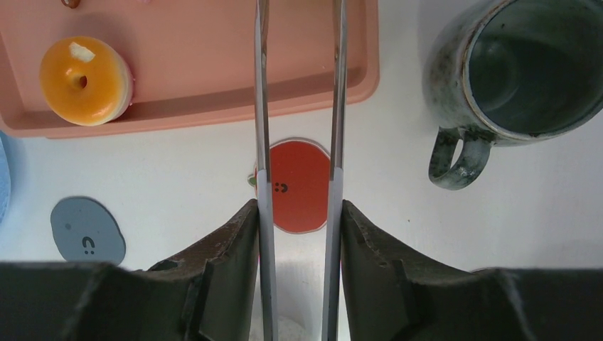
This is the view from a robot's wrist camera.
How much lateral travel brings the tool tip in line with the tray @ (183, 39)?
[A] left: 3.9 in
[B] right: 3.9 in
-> A
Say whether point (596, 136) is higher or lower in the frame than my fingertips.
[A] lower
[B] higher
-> B
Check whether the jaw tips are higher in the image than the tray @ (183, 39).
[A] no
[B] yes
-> A
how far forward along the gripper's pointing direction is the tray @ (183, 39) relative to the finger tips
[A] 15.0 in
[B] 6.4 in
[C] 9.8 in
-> B
